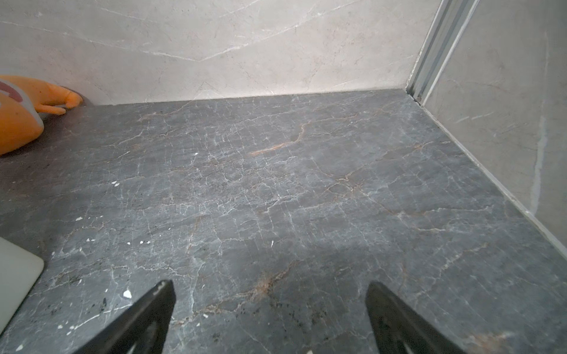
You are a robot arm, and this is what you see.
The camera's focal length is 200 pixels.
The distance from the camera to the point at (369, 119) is 13.2 in.
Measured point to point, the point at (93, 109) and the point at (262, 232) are 17.6 in apart.
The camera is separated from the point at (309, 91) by 16.7 in.
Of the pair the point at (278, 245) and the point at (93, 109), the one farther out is the point at (93, 109).
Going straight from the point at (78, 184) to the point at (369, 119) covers 17.4 in.
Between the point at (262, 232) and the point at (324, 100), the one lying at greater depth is the point at (324, 100).
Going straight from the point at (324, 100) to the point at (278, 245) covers 11.4 in.
